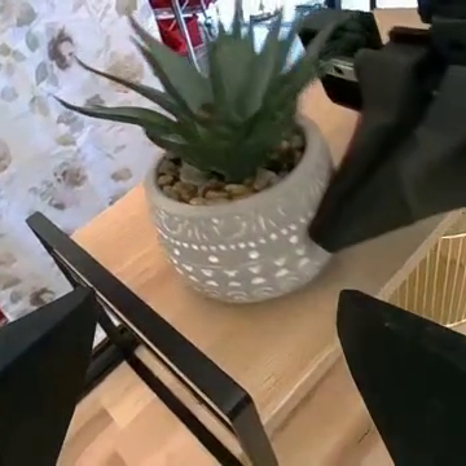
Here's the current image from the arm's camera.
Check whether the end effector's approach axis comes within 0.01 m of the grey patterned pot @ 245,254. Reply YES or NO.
NO.

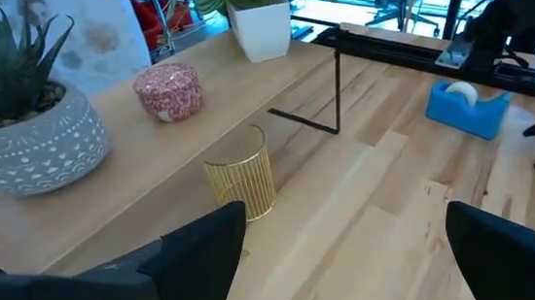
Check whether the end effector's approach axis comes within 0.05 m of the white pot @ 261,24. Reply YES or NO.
NO.

